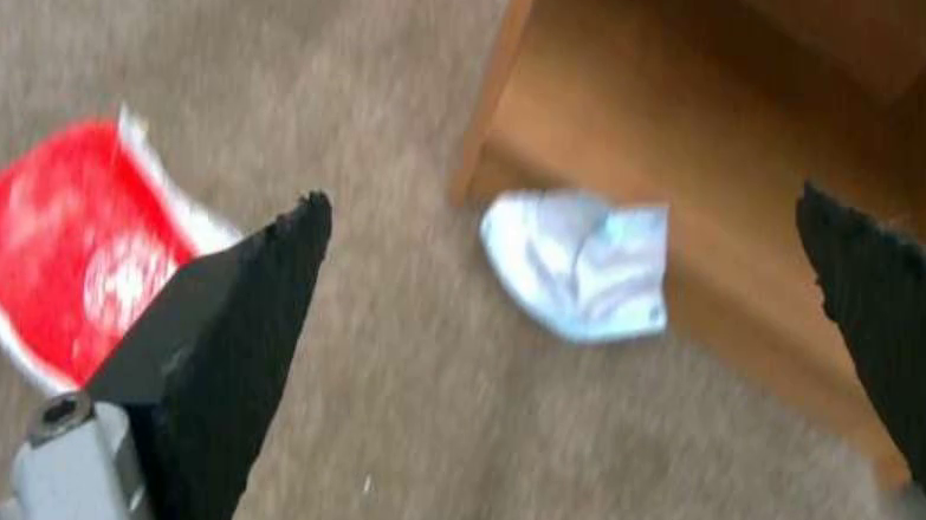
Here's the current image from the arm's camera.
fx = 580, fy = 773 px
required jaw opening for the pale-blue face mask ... 4.7 in
